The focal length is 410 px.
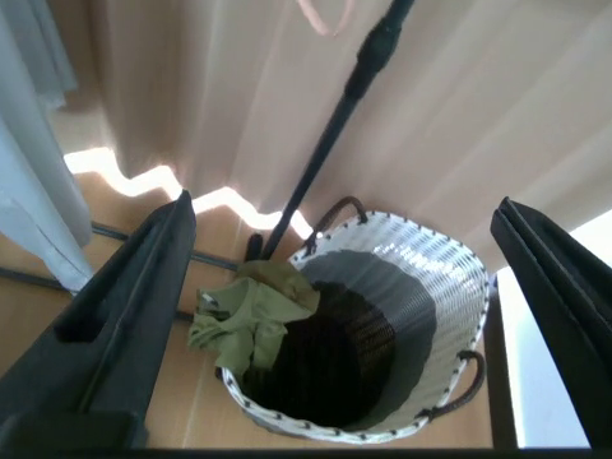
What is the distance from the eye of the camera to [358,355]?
44.29 inches

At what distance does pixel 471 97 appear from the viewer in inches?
31.37

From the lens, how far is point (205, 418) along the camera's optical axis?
37.96 inches

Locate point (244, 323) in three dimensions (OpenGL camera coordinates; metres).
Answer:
(-0.088, -0.135, -0.603)

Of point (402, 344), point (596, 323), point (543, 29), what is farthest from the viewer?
point (402, 344)

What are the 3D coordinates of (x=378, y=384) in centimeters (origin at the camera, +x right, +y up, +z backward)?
(17.7, -37.8, -101.0)

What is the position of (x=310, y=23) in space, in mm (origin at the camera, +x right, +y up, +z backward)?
(8, 333, -674)

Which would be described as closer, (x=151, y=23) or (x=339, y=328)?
(x=151, y=23)

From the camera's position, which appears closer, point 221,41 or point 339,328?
point 221,41

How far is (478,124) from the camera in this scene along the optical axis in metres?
0.853

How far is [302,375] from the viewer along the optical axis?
1062mm

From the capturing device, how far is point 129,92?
84.0 cm

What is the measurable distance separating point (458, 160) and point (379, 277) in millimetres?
325

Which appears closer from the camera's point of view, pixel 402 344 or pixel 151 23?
pixel 151 23

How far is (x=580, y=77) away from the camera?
2.416 feet

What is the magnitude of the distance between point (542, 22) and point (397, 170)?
1.392ft

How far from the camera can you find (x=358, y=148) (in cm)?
94.3

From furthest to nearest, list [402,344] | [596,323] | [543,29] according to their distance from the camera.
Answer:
[402,344]
[543,29]
[596,323]

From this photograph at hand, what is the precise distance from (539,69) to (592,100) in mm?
138

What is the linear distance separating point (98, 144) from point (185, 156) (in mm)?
244

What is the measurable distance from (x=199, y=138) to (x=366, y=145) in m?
0.374

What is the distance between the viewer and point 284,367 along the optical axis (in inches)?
41.04

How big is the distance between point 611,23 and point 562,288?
754 mm
